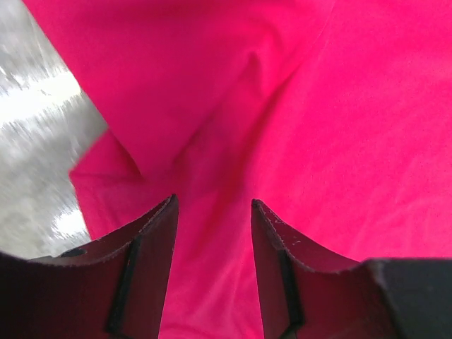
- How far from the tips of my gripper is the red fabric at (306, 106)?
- 92 millimetres.
